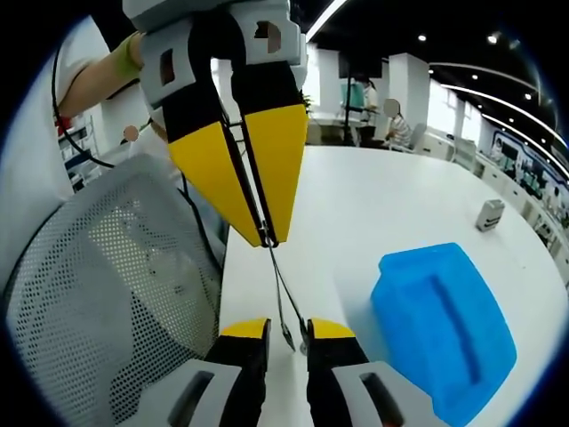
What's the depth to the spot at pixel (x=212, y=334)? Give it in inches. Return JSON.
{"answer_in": 6.0}

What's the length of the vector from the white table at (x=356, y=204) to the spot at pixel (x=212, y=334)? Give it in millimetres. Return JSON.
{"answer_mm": 290}

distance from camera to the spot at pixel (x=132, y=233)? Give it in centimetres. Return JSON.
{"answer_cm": 11.6}

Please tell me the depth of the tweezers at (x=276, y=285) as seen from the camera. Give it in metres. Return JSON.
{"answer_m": 0.183}

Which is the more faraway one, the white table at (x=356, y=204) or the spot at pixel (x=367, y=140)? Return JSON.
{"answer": "spot at pixel (x=367, y=140)"}

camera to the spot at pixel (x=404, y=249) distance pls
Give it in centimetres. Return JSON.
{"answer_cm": 22.0}

